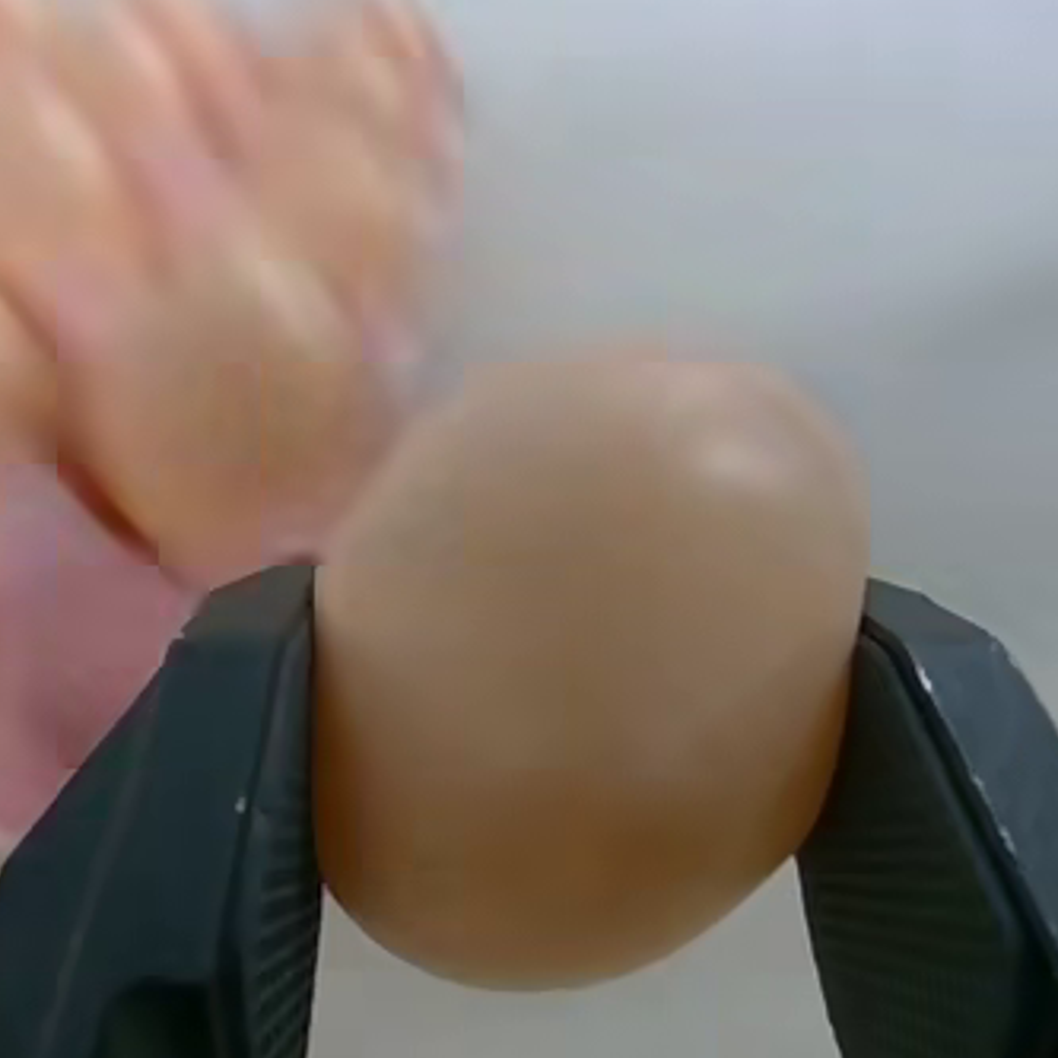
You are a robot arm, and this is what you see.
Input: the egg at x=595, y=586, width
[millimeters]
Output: 34 mm
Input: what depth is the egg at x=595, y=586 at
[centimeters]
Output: 7.6 cm
